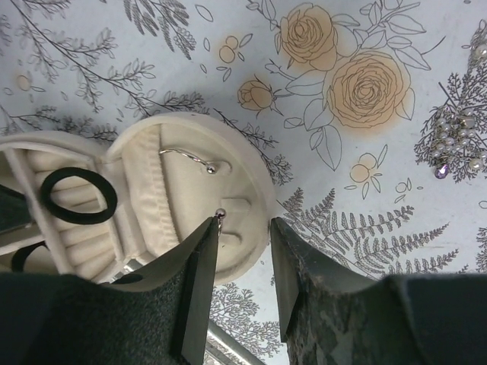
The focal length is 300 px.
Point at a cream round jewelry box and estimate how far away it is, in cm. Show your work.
Pixel: (168, 193)
Endpoints: (27, 198), (274, 198)
Apparent span = 274 − 27 = 247 px
True span ≈ 12.7 cm
Distance = focal length × true span / apparent span = 300 × 12.7 / 247 = 15.4 cm
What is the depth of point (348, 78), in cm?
15.2
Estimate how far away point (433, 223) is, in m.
0.170
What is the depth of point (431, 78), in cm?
14.6
